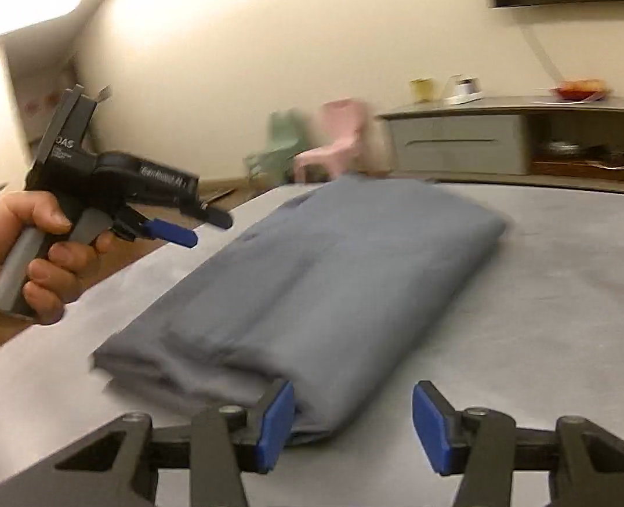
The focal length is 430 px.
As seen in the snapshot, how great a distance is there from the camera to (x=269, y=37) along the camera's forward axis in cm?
253.9

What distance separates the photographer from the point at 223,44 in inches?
110.87

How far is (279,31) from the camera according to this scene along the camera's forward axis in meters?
2.469

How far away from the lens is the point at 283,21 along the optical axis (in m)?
2.419

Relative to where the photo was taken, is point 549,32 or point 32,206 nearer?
point 32,206

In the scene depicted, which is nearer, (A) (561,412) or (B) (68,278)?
(A) (561,412)

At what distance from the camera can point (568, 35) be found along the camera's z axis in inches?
59.05

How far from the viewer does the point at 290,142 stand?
2.754 m

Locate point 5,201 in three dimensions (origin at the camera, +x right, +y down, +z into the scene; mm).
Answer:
(-224, -45, 266)

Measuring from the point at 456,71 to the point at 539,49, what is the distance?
0.427 meters

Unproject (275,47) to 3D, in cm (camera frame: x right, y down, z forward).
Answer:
(-24.3, -129.0, 254.6)

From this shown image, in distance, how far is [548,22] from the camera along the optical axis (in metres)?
1.528

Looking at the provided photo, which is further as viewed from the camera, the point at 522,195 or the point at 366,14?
the point at 366,14

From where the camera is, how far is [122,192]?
11.61 inches

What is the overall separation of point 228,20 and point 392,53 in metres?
1.277

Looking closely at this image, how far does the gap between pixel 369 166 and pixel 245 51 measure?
1.174 meters

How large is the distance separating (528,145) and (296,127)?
4.994 feet
